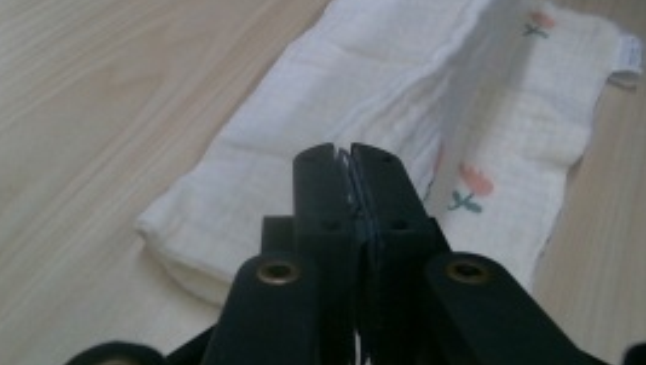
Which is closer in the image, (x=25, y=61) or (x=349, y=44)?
(x=25, y=61)

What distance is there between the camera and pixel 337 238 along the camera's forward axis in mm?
80

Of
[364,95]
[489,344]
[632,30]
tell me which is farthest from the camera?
[632,30]

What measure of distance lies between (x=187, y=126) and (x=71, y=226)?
6.4cm

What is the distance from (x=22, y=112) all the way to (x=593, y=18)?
13.16 inches

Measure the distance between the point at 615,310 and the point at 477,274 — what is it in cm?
17.3

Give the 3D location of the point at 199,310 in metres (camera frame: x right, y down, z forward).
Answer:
(-0.043, 0.044, 0.183)

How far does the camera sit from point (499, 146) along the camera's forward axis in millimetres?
256

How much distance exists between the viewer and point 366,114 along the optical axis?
0.555 ft

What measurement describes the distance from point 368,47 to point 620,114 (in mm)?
140

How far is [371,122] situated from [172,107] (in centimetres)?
10.5

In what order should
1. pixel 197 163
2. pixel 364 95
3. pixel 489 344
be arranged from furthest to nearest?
1. pixel 364 95
2. pixel 197 163
3. pixel 489 344

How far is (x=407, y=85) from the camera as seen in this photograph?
0.586ft

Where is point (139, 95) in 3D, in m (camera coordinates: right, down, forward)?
(-0.083, -0.039, 0.231)

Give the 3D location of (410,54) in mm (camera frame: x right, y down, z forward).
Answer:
(46, -68, 279)

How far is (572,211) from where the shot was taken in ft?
0.794

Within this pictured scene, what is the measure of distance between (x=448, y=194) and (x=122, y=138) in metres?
0.142

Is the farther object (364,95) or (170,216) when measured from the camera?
(364,95)

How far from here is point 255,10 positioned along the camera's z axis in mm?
281

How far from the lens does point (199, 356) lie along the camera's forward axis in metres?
0.068

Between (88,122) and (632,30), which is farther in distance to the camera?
(632,30)

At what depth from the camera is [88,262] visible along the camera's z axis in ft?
0.603

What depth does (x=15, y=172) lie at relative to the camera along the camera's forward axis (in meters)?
0.197
